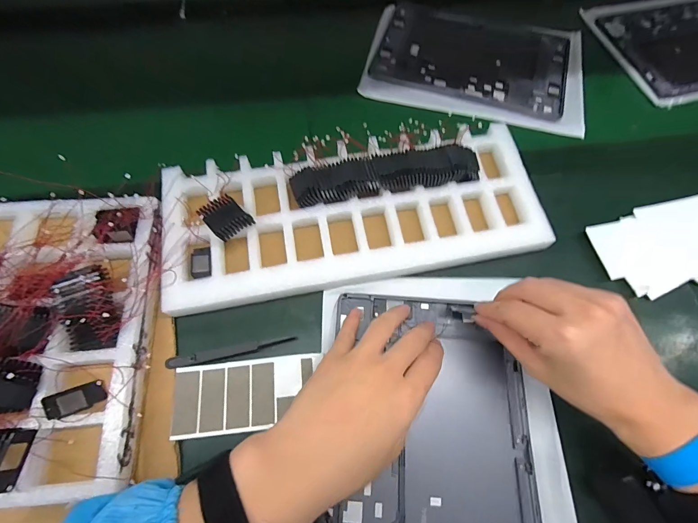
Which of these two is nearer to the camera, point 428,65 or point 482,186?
point 482,186

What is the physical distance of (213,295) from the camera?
12.48 inches

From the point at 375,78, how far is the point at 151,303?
379mm

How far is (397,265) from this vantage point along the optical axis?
0.336 meters

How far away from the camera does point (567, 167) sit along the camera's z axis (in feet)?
1.376

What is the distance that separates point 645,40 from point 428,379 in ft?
1.942

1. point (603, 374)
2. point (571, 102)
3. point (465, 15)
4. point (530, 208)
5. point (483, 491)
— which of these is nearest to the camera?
point (603, 374)

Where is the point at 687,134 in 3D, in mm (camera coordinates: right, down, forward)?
(423, -159, 438)

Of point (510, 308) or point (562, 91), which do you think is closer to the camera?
point (510, 308)

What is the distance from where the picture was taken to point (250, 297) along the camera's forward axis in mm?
317

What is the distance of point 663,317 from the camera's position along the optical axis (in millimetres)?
341

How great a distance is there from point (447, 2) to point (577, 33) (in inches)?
7.58

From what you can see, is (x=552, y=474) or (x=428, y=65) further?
(x=428, y=65)

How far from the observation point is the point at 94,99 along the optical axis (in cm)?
54.3

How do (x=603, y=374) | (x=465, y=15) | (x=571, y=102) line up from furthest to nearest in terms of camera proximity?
1. (x=465, y=15)
2. (x=571, y=102)
3. (x=603, y=374)

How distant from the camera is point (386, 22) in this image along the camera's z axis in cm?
50.4

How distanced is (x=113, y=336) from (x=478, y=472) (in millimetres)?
321

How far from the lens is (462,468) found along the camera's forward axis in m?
0.287

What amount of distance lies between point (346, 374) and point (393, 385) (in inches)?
1.30

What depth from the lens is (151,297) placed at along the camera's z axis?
0.321 meters

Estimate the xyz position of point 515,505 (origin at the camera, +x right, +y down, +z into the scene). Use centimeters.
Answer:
(13.1, 19.2, 27.6)

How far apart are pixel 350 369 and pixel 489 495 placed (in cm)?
16.1

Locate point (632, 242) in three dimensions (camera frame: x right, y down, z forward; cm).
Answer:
(29.3, -1.9, 36.3)
